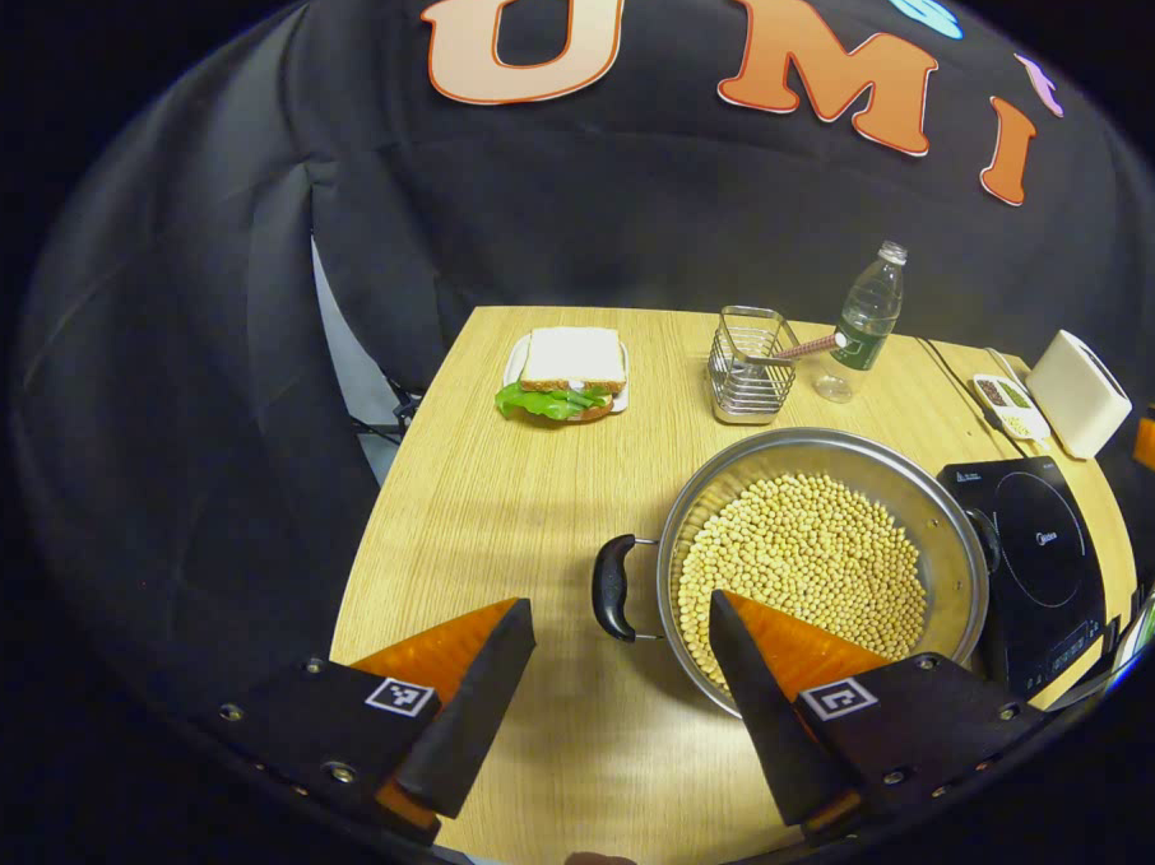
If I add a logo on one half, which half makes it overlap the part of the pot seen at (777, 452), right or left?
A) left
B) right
B
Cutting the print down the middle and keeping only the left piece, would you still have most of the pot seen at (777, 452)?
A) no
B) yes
A
